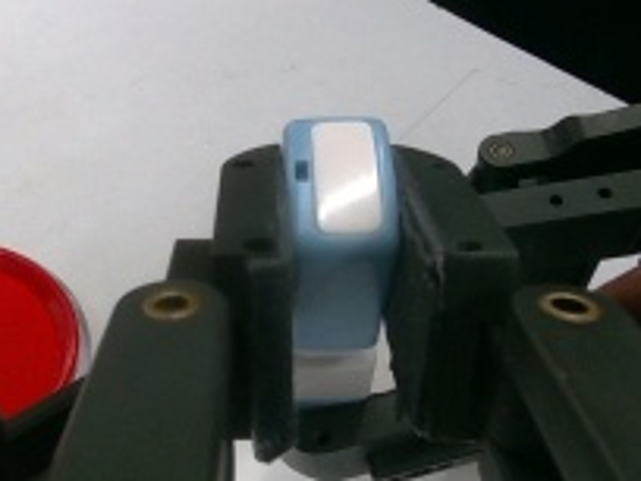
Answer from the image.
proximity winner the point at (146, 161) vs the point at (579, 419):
the point at (579, 419)
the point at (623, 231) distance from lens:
0.15 m
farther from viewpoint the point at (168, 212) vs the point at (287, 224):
the point at (168, 212)
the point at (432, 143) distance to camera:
0.35 m
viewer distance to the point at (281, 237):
0.09 m
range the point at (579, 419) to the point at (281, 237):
0.04 m
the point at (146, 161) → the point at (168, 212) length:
0.03 m
